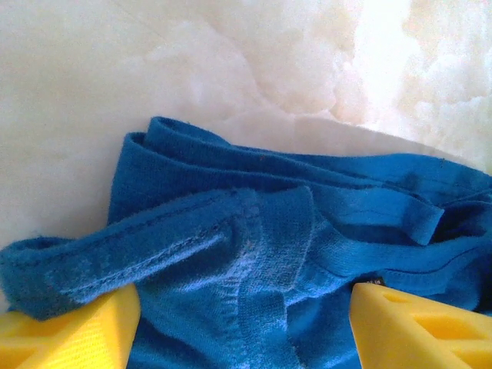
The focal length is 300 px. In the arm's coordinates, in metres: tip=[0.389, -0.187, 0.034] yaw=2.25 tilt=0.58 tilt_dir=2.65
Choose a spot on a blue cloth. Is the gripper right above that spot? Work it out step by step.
Blue cloth: pixel (243, 245)
Where the gripper would land: (243, 297)
Error right in the picture ≈ -0.004 m
Error up in the picture ≈ 0.022 m
Picture right, in the arm's axes = (cos(yaw), sin(yaw)) = (cos(2.25), sin(2.25)) = (-0.628, 0.778)
Picture up, in the arm's axes = (-sin(yaw), cos(yaw)) = (-0.778, -0.628)
Move = error right × picture right + error up × picture up = -0.004 × (-0.628, 0.778) + 0.022 × (-0.778, -0.628) = (-0.015, -0.017) m
Target = tip + move = (0.389, -0.187) + (-0.015, -0.017) = (0.374, -0.204) m
Length of the move = √((-0.015)² + (-0.017)²) = 0.023 m
Lined up (within 0.02 m)? 0.023 ≥ 0.02, so no
